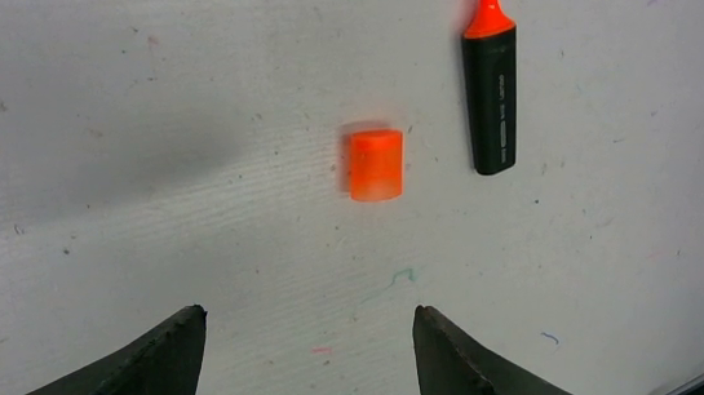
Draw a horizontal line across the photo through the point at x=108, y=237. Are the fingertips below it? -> Yes.
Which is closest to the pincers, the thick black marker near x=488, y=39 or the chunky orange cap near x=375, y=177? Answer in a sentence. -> The chunky orange cap is closer.
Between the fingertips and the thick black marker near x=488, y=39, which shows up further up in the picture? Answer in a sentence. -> In the picture, the thick black marker near x=488, y=39 appears further up.
